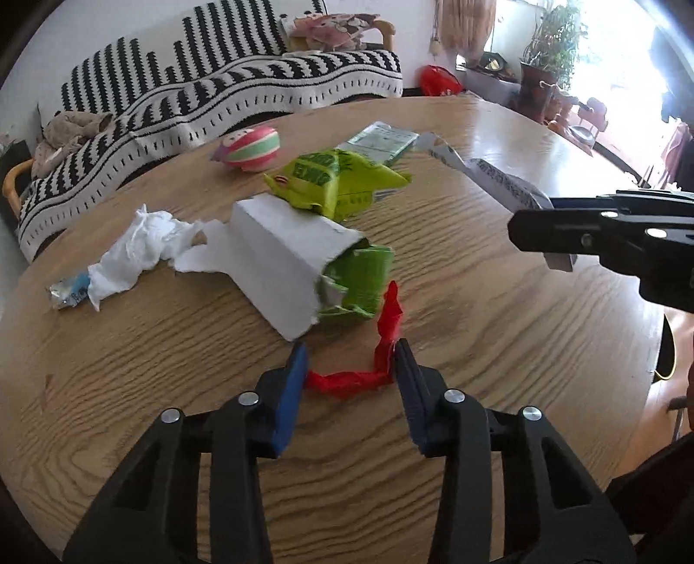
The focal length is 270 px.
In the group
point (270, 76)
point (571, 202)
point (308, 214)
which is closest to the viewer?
point (571, 202)

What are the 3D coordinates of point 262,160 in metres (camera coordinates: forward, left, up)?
(0.225, 0.082, 0.114)

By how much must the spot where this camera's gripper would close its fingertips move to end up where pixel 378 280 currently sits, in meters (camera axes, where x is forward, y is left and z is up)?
(0.003, -0.015, 0.035)

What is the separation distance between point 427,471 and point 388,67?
46.52 inches

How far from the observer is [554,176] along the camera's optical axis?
9.89 inches

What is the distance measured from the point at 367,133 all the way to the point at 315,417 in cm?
26.8

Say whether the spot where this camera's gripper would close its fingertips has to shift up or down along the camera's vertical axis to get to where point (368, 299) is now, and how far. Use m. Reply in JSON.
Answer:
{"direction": "up", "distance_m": 0.026}

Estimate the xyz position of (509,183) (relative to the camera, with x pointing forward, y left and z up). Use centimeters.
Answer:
(10.4, -7.6, 4.6)

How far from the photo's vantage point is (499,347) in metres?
0.127

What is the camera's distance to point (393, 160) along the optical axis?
22.9cm

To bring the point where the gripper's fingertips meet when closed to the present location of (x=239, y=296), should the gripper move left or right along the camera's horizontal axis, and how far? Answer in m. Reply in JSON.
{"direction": "left", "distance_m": 0.066}

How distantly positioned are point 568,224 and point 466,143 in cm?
26.7

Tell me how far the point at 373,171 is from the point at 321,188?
1.58 inches

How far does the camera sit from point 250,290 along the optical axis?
14.2 cm

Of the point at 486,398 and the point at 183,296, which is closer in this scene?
the point at 486,398

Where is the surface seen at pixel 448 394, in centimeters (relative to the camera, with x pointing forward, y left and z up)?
(7.5, -3.2, -3.6)

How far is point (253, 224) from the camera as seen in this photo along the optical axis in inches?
5.53

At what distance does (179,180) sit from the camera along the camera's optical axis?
9.87 inches

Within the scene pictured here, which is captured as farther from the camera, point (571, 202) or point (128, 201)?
point (128, 201)

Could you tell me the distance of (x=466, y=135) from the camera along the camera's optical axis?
30.1 cm

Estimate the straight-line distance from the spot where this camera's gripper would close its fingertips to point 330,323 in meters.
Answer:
0.017

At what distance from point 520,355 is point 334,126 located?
32.7 cm

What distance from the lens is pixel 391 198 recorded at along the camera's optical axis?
206 mm

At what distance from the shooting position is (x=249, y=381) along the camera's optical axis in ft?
0.398

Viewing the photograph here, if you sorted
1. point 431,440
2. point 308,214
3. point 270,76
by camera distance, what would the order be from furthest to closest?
point 270,76
point 308,214
point 431,440

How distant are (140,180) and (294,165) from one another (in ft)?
0.932
